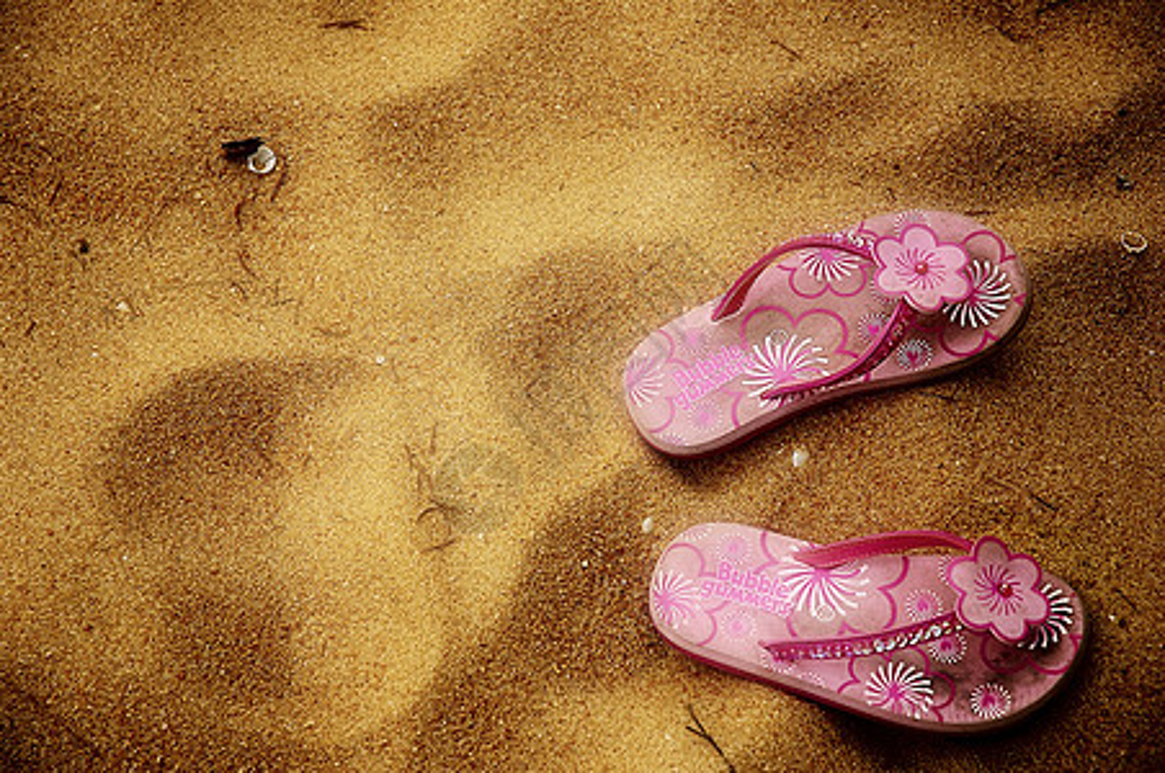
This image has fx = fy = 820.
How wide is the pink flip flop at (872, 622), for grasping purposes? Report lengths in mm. 99 mm
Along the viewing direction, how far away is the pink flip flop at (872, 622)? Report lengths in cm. 45.6 cm
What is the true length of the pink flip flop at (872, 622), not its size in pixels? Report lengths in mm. 235 mm
